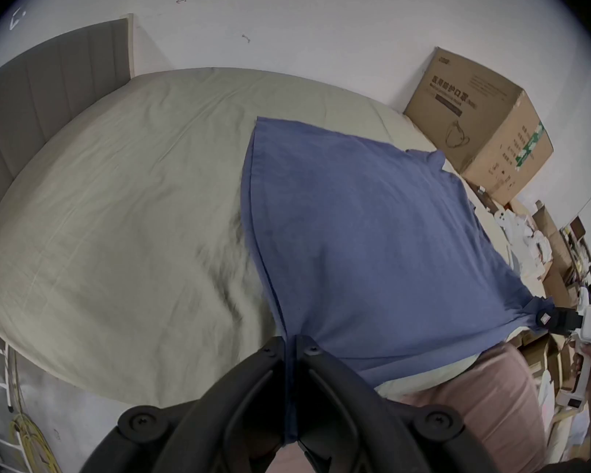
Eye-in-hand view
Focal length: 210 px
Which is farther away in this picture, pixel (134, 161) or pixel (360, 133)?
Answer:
pixel (360, 133)
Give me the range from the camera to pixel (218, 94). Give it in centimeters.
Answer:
49.4 centimetres
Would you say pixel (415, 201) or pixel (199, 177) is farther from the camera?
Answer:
pixel (415, 201)
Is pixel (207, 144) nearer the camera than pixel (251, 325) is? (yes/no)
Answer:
no
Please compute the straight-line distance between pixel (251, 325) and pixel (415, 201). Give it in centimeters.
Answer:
35.0 centimetres
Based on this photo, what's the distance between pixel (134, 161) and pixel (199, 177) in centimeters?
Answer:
14.0 centimetres
